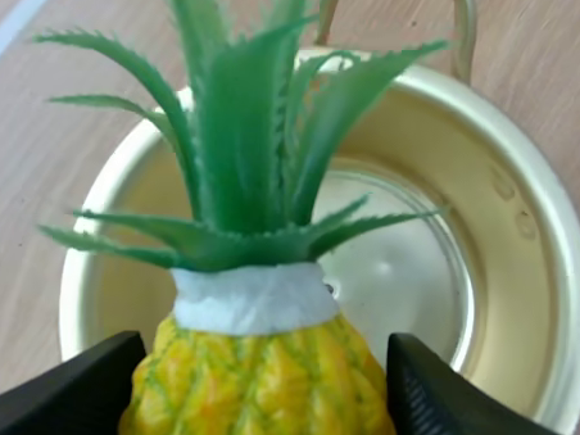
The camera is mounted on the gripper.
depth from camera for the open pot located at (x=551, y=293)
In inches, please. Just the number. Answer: 5.6
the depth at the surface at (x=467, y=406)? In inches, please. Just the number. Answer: 3.2
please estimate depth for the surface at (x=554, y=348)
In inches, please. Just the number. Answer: 5.5
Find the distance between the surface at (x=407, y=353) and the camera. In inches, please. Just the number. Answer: 4.2
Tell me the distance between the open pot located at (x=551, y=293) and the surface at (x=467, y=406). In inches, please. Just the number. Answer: 3.1
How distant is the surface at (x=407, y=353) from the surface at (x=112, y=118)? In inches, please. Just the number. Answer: 7.7
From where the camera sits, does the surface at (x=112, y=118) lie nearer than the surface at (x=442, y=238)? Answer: No.
